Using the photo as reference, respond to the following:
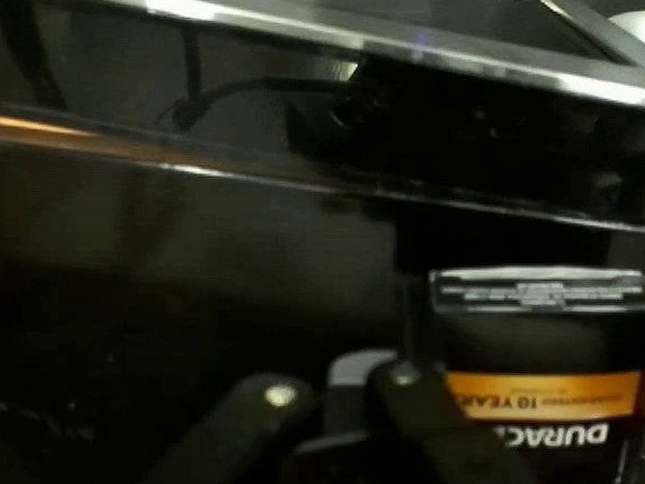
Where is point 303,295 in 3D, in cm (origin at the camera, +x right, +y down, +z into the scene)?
(-0.4, 1.3, 19.2)

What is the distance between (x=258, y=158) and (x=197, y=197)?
0.055 feet

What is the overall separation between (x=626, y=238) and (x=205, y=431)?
4.42 inches

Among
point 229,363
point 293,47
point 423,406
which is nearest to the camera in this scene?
point 423,406

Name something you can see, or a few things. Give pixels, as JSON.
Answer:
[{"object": "orange band", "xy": [546, 394]}]

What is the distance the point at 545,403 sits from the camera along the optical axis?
15.3cm

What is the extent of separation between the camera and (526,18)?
30.5cm

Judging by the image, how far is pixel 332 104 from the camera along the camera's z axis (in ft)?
0.57

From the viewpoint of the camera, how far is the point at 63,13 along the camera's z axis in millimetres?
172

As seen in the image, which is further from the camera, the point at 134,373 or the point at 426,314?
the point at 134,373

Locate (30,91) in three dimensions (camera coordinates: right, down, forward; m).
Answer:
(-0.061, -0.032, 0.179)

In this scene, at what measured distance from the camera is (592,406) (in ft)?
0.50

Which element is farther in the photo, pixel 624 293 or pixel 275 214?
pixel 275 214

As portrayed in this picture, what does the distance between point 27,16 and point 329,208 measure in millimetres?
73

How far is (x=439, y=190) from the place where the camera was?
0.587 ft

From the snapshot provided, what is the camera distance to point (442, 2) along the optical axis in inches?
12.33

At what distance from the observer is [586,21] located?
287 mm

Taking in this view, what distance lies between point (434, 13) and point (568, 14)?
0.06 metres
